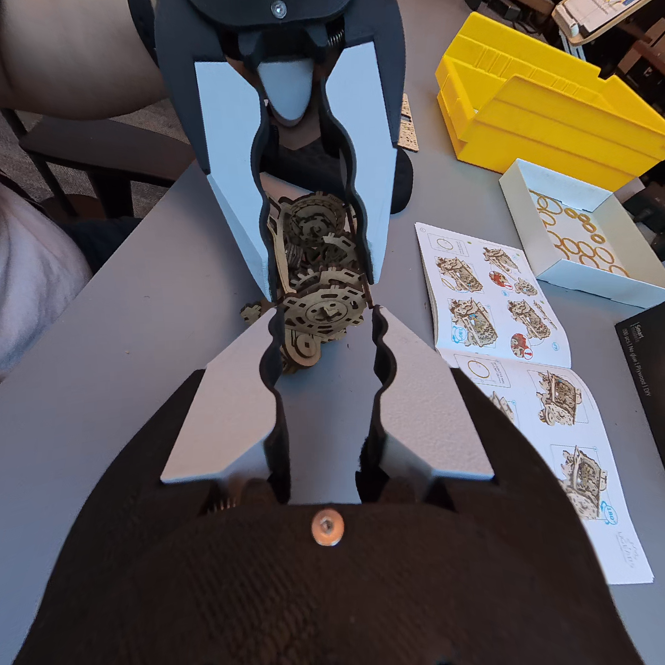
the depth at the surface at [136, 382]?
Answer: 16.4 centimeters.
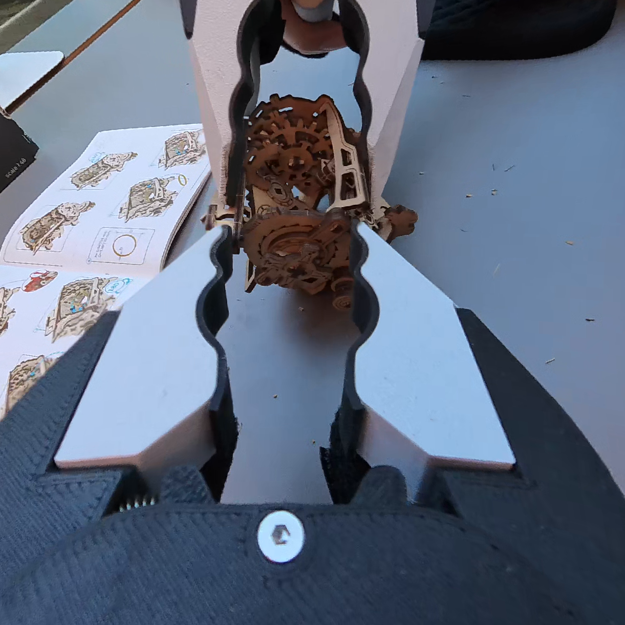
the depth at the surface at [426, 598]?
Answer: 5.0 centimeters.
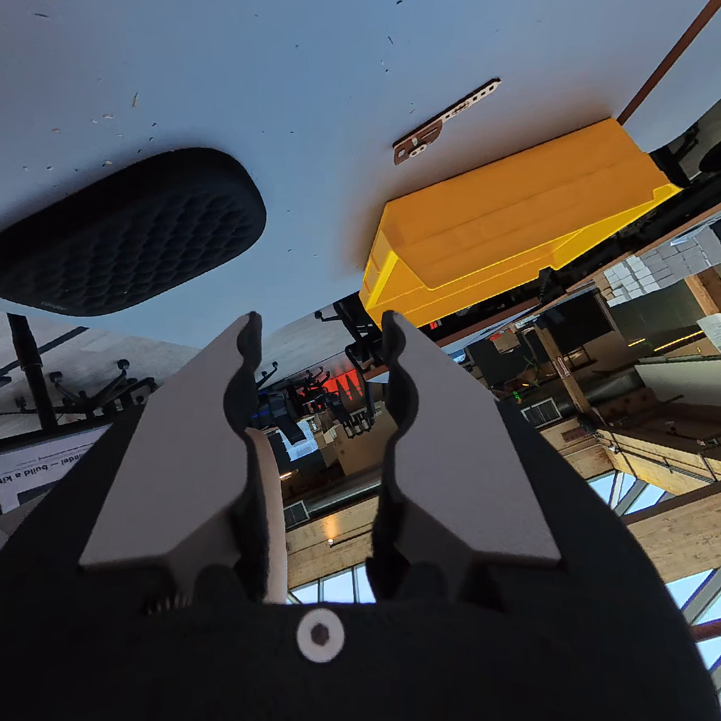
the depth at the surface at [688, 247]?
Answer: 273.9 centimeters.
